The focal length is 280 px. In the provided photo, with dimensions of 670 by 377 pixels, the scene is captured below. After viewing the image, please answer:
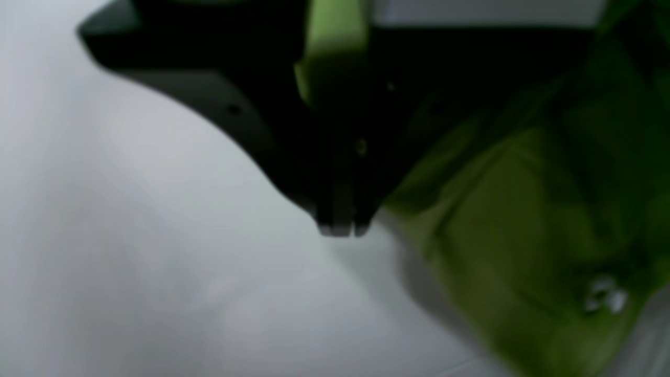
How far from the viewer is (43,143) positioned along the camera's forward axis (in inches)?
6.36

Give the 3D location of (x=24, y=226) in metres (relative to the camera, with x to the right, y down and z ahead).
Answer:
(-0.191, 0.024, 0.170)

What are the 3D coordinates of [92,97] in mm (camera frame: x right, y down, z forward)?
(-136, -51, 158)

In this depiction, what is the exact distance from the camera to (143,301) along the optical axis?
0.178 metres

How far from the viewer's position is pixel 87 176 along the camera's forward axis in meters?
0.165

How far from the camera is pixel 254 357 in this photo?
7.23 inches

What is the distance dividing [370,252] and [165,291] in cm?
13.0

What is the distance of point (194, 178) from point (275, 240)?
60 mm

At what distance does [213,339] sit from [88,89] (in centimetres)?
16.5

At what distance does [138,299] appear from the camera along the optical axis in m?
0.177

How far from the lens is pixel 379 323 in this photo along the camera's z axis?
0.179 meters

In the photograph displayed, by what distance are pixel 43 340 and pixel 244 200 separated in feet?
0.562

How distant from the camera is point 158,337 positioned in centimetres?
18.1

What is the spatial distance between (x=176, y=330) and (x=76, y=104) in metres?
0.146

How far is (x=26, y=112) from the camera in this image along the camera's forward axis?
0.159 meters

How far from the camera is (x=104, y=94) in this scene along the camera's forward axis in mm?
158

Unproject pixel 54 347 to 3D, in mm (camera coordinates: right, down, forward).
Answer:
(-188, 106, 183)

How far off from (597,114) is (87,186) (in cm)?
28.6
